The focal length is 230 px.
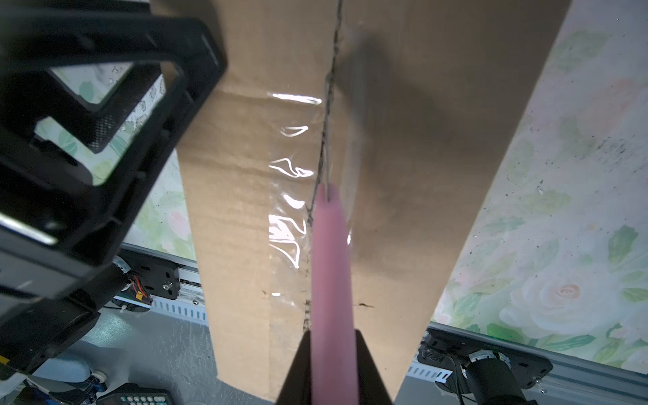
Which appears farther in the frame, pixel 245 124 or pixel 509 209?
pixel 509 209

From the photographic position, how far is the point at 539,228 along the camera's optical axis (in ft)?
0.894

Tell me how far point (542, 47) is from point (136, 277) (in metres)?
0.491

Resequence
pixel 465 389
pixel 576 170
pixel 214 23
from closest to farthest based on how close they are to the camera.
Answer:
pixel 214 23
pixel 576 170
pixel 465 389

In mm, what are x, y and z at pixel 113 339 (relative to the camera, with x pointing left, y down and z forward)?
(437, 239, 460)

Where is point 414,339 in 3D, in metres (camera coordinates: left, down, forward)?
(-0.048, 0.066, 0.128)

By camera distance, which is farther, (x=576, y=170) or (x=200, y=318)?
(x=200, y=318)

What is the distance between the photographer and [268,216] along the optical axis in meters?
0.102

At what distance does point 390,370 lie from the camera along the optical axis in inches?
5.58

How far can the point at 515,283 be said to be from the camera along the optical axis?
31.0 centimetres

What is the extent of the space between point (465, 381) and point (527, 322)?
0.452 ft

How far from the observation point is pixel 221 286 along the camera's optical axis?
0.427 ft

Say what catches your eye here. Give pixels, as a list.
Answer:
- pink knife (329, 267)

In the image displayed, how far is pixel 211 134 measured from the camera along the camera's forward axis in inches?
3.67

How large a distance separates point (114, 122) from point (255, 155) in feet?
0.260

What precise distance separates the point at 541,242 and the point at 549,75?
0.178 m

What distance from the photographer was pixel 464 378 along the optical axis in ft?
1.249

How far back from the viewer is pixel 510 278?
0.307 m
